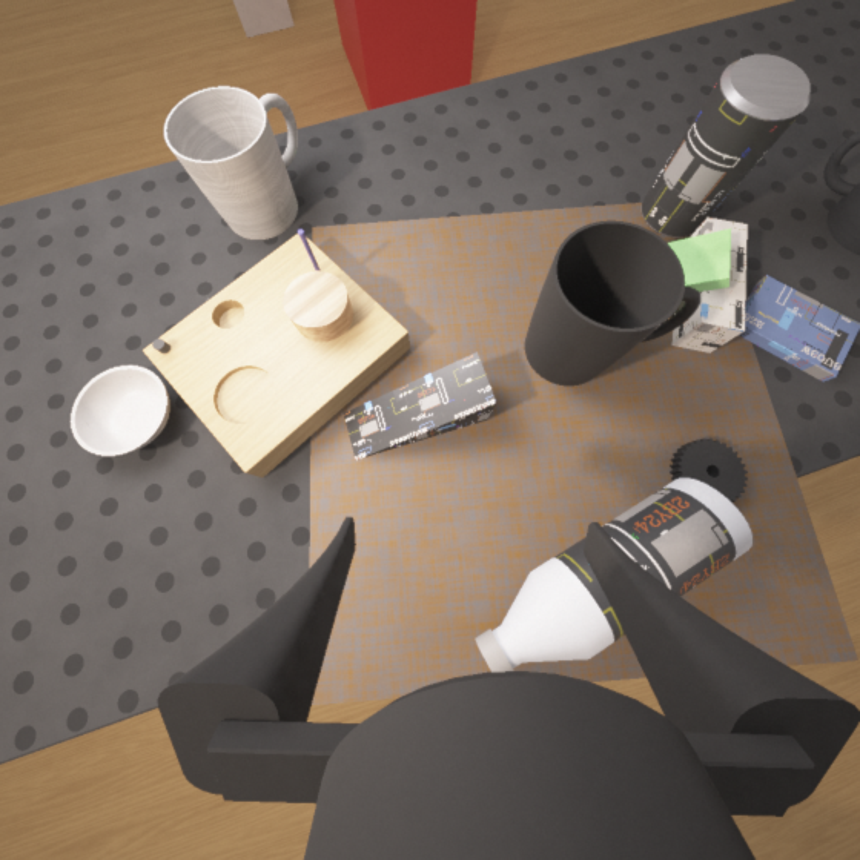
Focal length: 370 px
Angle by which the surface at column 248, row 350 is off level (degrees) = 0
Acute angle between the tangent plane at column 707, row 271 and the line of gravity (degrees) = 55
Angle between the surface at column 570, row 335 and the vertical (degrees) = 1
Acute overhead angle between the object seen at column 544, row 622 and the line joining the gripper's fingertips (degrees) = 31
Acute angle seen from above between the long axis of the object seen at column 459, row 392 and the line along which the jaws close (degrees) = 18
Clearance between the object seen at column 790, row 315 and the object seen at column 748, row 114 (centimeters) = 7.9
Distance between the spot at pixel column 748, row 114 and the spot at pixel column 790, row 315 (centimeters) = 17.9
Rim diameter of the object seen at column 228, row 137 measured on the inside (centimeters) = 8.4
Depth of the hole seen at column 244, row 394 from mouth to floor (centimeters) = 0.6
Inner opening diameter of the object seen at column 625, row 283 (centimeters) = 8.4
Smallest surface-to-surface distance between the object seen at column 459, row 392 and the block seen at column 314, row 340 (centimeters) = 0.5
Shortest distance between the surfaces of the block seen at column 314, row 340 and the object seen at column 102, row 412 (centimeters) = 0.6
